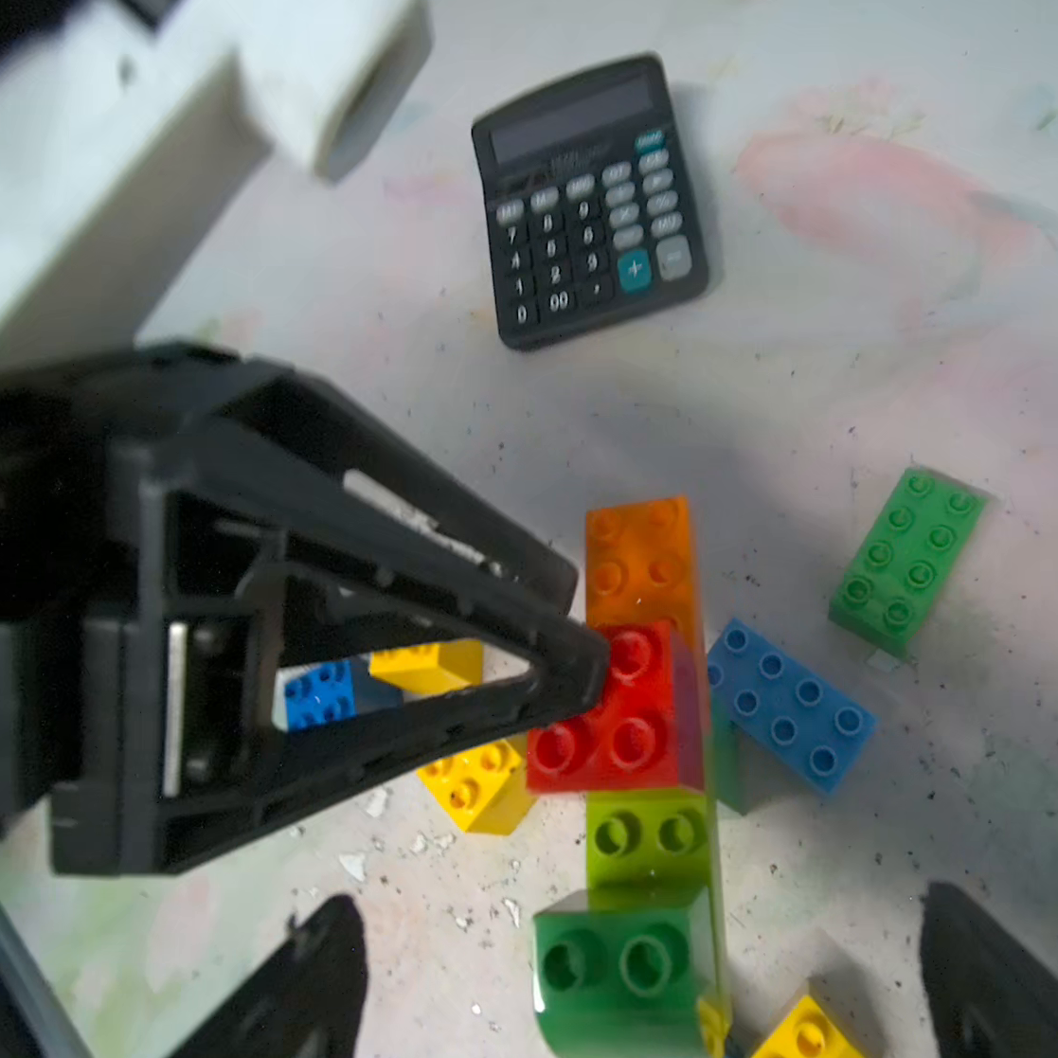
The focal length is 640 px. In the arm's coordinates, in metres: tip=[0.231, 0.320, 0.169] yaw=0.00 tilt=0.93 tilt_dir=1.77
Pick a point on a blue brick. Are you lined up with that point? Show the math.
Blue brick: pixel (789, 708)
Going straight down, the gripper lands at: (669, 910)
Error right in the picture ~ 0.024 m
Error up in the picture ~ 0.059 m
Picture right, in the arm's axes = (cos(yaw), sin(yaw)) = (cos(0.00), sin(0.00)) = (1.000, 0.000)
Picture up, in the arm's axes = (-sin(yaw), cos(yaw)) = (0.000, 1.000)
Move = error right * picture right + error up * picture up = 0.024 * (1.000, 0.000) + 0.059 * (0.000, 1.000) = (0.024, 0.059) m
Target = tip + move = (0.231, 0.320) + (0.024, 0.059) = (0.255, 0.379) m
Length of the move = sqrt(0.024**2 + 0.059**2) = 0.064 m
Lined up (within 0.02 m)? 0.064 >= 0.02, so no
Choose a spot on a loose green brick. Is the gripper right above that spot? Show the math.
Loose green brick: pixel (906, 559)
Going straight down, the gripper lands at: (669, 910)
Error right in the picture ~ 0.072 m
Error up in the picture ~ 0.110 m
Picture right, in the arm's axes = (cos(yaw), sin(yaw)) = (cos(0.00), sin(0.00)) = (1.000, 0.000)
Picture up, in the arm's axes = (-sin(yaw), cos(yaw)) = (0.000, 1.000)
Move = error right * picture right + error up * picture up = 0.072 * (1.000, 0.000) + 0.110 * (0.000, 1.000) = (0.072, 0.110) m
Target = tip + move = (0.231, 0.320) + (0.072, 0.110) = (0.303, 0.430) m
Length of the move = sqrt(0.072**2 + 0.110**2) = 0.131 m
Lined up (within 0.02 m)? 0.131 >= 0.02, so no
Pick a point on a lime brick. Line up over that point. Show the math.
Lime brick: pixel (649, 834)
Going straight down, the gripper lands at: (669, 910)
Error right in the picture ~ -0.010 m
Error up in the picture ~ 0.014 m
Picture right, in the arm's axes = (cos(yaw), sin(yaw)) = (cos(0.00), sin(0.00)) = (1.000, 0.000)
Picture up, in the arm's axes = (-sin(yaw), cos(yaw)) = (0.000, 1.000)
Move = error right * picture right + error up * picture up = -0.010 * (1.000, 0.000) + 0.014 * (0.000, 1.000) = (-0.010, 0.014) m
Target = tip + move = (0.231, 0.320) + (-0.010, 0.014) = (0.221, 0.334) m
Length of the move = sqrt((-0.010)**2 + 0.014**2) = 0.017 m
Lined up to begin with (within 0.02 m)? 0.017 < 0.02, so yes
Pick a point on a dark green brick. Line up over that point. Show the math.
Dark green brick: pixel (622, 966)
Going straight down, the gripper lands at: (669, 910)
Error right in the picture ~ -0.008 m
Error up in the picture ~ -0.008 m
Picture right, in the arm's axes = (cos(yaw), sin(yaw)) = (cos(0.00), sin(0.00)) = (1.000, 0.000)
Picture up, in the arm's axes = (-sin(yaw), cos(yaw)) = (0.000, 1.000)
Move = error right * picture right + error up * picture up = -0.008 * (1.000, 0.000) + (-0.008) * (0.000, 1.000) = (-0.008, -0.008) m
Target = tip + move = (0.231, 0.320) + (-0.008, -0.008) = (0.223, 0.312) m
Length of the move = sqrt((-0.008)**2 + (-0.008)**2) = 0.011 m
Lined up to begin with (within 0.02 m)? 0.011 < 0.02, so yes
